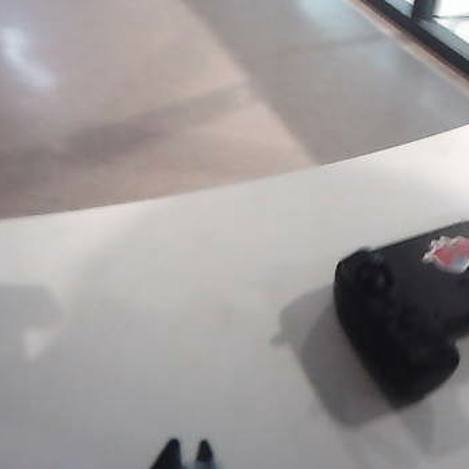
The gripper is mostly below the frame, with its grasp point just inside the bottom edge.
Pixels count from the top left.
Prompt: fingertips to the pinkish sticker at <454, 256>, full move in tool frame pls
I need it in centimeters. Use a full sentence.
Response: Measured from the fingertips in the gripper's own frame, the pinkish sticker at <454, 256> lies 16.4 centimeters to the right, 16.9 centimeters down and 32.7 centimeters forward.

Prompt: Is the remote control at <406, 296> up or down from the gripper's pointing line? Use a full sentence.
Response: For pointing at the remote control at <406, 296>, the required vertical shift in the gripper's frame is down.

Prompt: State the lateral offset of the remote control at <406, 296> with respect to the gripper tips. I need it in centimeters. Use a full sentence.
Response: The side-to-side move that centers the gripper on the remote control at <406, 296> is 11.8 centimeters to the right.

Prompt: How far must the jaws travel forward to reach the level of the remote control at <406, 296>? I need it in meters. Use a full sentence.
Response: The gripper's remaining advance to be level with the remote control at <406, 296> is 0.281 meters.

